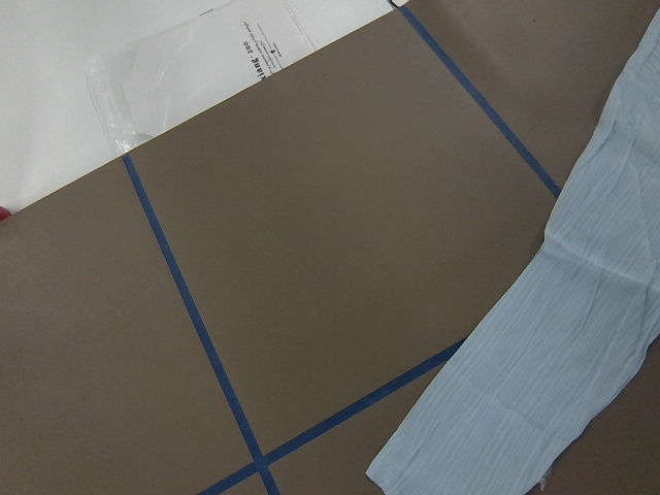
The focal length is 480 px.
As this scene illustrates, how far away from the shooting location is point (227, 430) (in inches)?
18.60

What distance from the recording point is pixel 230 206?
554 mm

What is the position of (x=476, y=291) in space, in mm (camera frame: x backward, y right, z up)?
(-487, 149, -42)

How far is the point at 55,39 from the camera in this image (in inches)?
32.14

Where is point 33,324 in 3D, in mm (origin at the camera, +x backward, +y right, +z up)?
(-536, -332, -83)

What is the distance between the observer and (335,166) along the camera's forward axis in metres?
0.555

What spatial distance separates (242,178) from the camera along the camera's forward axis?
565 millimetres

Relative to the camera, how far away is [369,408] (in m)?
0.463

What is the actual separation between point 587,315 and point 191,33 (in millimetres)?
708

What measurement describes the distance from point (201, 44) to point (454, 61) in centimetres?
41.7

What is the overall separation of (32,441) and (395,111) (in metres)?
0.534

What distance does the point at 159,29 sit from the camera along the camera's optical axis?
794 mm

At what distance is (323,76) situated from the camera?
599mm

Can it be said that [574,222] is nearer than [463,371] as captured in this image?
No

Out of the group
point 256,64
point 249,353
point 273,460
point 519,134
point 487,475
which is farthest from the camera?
point 256,64

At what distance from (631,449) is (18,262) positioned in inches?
26.42

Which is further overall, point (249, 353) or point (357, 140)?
point (357, 140)

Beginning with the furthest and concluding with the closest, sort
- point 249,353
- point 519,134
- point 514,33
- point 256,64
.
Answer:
point 256,64, point 514,33, point 519,134, point 249,353

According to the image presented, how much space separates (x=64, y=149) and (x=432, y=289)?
0.599 meters

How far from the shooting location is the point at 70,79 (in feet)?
2.560

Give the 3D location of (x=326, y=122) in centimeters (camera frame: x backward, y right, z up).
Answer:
(-57.7, -0.5, 15.4)

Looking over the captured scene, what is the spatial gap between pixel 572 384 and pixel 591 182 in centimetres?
21.3

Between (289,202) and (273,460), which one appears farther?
(289,202)
